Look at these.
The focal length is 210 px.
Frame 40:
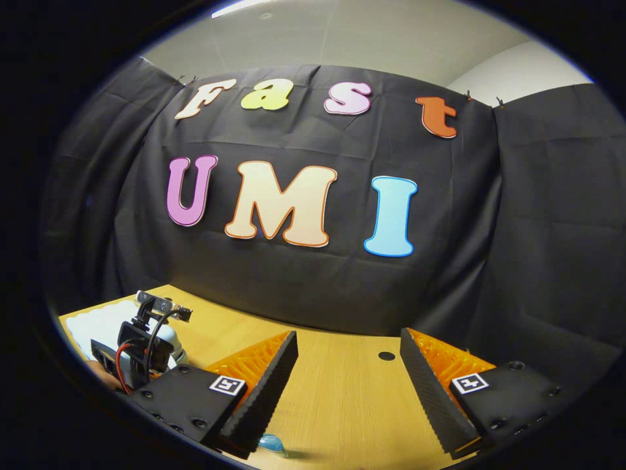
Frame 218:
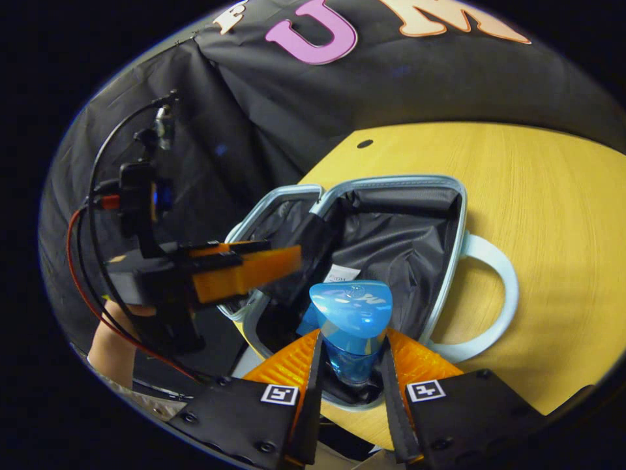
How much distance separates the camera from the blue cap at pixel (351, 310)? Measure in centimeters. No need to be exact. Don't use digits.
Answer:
nine centimetres
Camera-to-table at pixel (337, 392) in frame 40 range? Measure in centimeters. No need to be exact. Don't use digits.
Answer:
thirty-eight centimetres
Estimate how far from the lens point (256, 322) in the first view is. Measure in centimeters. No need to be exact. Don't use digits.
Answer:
sixty-nine centimetres
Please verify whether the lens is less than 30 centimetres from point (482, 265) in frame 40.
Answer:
no
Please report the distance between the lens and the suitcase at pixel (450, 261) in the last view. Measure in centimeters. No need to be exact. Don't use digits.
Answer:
seventeen centimetres
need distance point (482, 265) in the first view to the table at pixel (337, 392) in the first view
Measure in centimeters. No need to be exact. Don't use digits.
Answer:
seventy-four centimetres
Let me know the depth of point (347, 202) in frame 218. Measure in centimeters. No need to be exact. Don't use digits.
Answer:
thirty-eight centimetres
